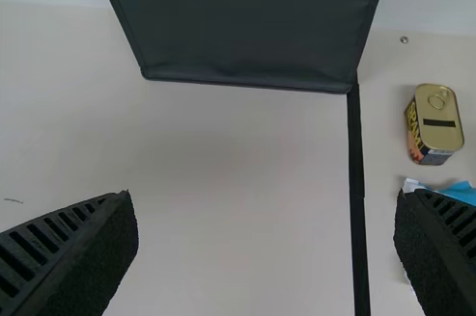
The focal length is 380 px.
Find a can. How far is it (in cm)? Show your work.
Position in the image: (433, 115)
Opposite edges: (430, 84), (438, 164)
Size in the image = √((438 - 430)² + (164 - 84)²) = 80 px
Real size ≈ 10.6 cm
Depth = focal length · real size / size in the image = 380 · 10.6 / 80 = 50.4 cm
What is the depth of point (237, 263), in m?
0.427
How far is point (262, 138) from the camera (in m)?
0.497
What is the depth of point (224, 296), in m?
0.411
